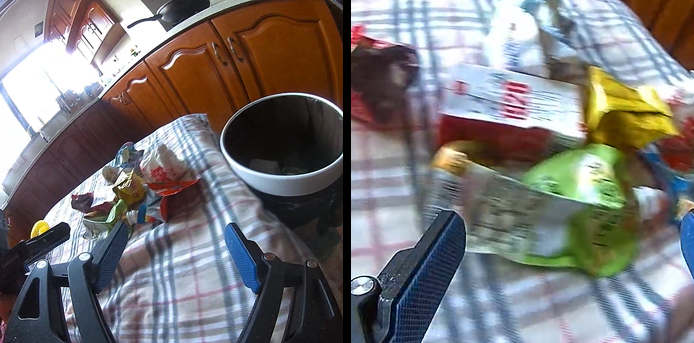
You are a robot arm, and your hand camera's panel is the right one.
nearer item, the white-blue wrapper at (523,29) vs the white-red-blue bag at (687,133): white-blue wrapper
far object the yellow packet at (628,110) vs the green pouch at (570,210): yellow packet
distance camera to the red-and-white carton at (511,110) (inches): 8.2
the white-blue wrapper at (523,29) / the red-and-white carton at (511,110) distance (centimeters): 5.2
